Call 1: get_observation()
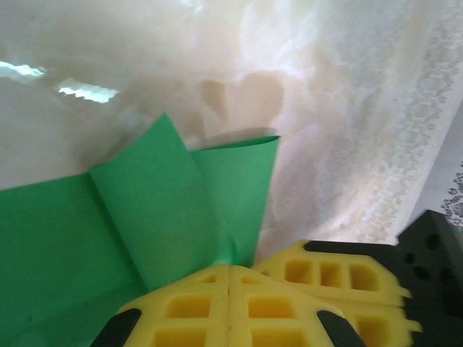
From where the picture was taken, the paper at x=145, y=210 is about 0.068 metres away.
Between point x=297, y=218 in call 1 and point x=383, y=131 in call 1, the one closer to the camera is point x=297, y=218 in call 1.
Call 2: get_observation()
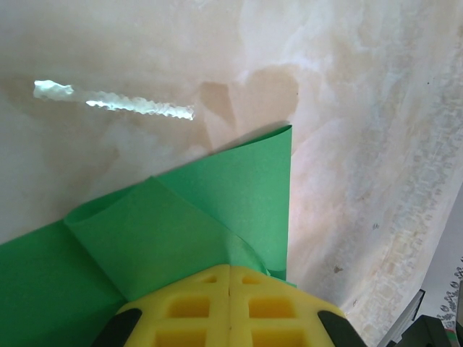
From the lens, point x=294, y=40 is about 0.082 metres away.
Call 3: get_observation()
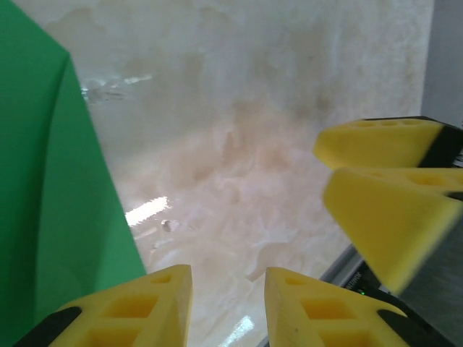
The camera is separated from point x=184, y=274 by 0.083 metres.
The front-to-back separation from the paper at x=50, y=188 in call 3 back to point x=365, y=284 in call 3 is 0.210 metres.
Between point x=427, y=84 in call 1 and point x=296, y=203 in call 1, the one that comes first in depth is point x=296, y=203 in call 1.
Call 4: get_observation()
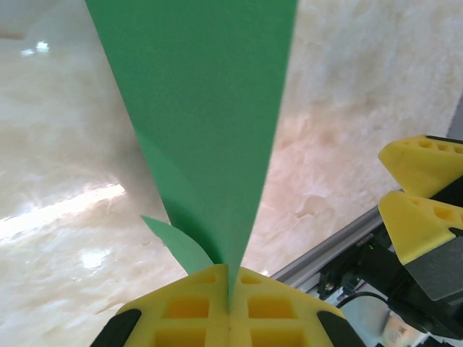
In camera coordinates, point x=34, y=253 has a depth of 0.165 metres.
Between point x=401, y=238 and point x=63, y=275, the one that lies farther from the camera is point x=63, y=275.
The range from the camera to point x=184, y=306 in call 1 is 0.073 metres.
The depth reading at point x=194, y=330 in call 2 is 0.059 metres.
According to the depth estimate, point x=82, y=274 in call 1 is 0.066 metres from the camera.
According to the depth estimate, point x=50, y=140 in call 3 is 0.104 metres from the camera.
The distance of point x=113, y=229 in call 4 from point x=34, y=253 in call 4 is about 0.046 metres.
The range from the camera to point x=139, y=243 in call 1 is 0.070 metres.
